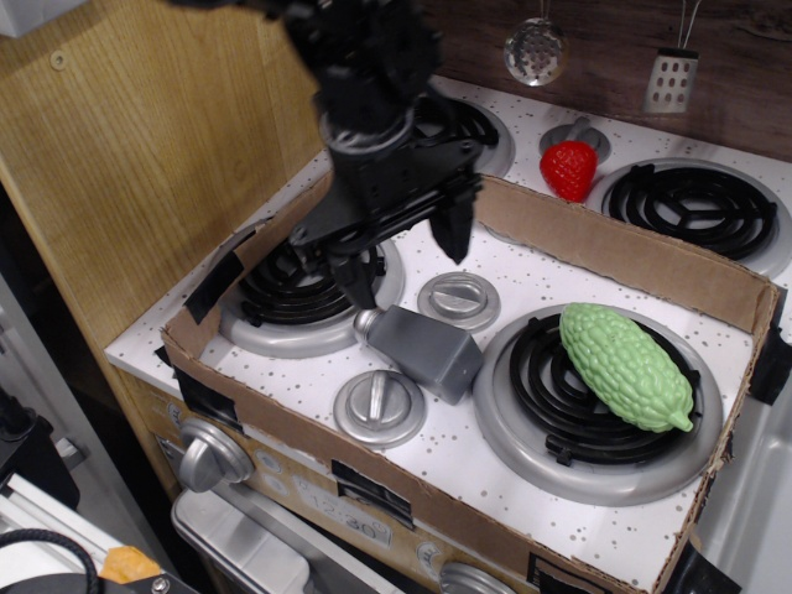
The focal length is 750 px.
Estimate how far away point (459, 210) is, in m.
0.38
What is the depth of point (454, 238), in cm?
39.3
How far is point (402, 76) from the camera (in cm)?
29.7
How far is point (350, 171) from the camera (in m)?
0.34
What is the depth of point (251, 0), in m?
0.23
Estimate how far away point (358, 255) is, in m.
0.36
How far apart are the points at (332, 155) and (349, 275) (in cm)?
5.9
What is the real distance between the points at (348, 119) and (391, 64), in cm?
3.9
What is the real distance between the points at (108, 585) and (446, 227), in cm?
22.9
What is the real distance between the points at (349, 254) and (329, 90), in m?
0.09
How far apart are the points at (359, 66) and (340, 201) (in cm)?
8.3
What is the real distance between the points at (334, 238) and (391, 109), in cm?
7.6
